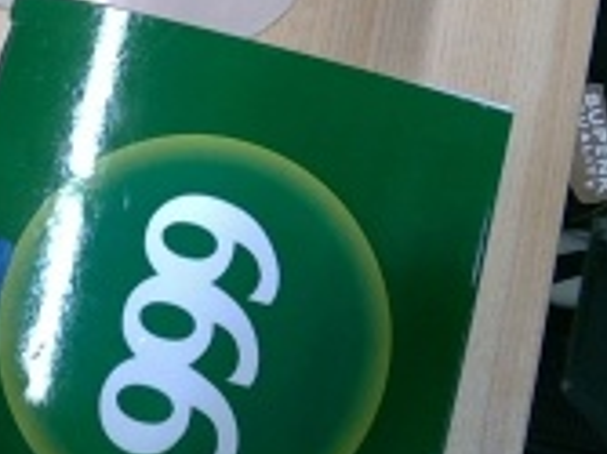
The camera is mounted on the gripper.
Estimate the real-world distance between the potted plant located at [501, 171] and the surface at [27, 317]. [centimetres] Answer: potted plant not found
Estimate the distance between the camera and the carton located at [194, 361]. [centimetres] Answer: approximately 10.7 centimeters
